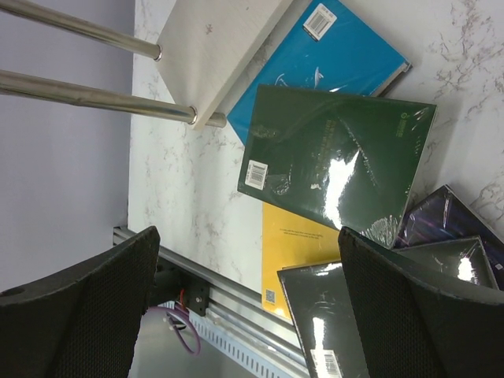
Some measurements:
Which side edge of the image, right or left, would the dark green book at 331,157 reach first if pushed sideways along the shortest route out?

right

Gripper shoves the yellow book at 294,240 sideways, camera view: which way does it go, right or left?

right

If the image is covered over from the bottom upward, is the dark green book at 331,157 hidden before the yellow book at 294,240?

no

If someone blew on the dark green book at 331,157 from the side facing the middle of the photo, which way would it drift in the image, right or left?

right

